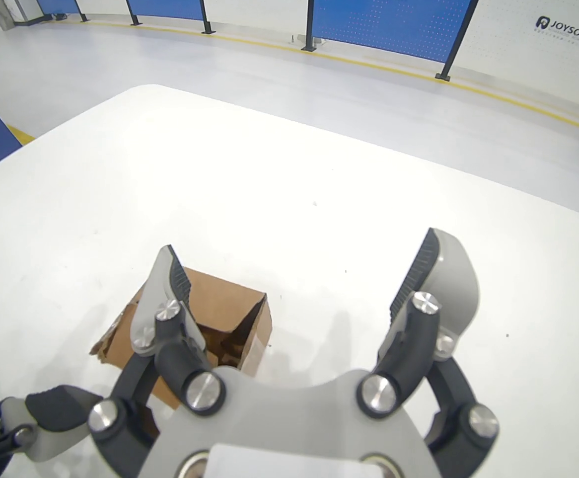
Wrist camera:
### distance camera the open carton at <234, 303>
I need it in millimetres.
About 166 mm.

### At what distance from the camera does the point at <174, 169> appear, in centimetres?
About 35.7 cm.

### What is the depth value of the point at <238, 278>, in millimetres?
About 257 mm.

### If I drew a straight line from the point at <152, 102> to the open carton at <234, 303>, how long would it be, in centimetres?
About 52.1 cm.

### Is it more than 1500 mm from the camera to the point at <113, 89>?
Yes.

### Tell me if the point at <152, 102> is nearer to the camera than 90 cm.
Yes.

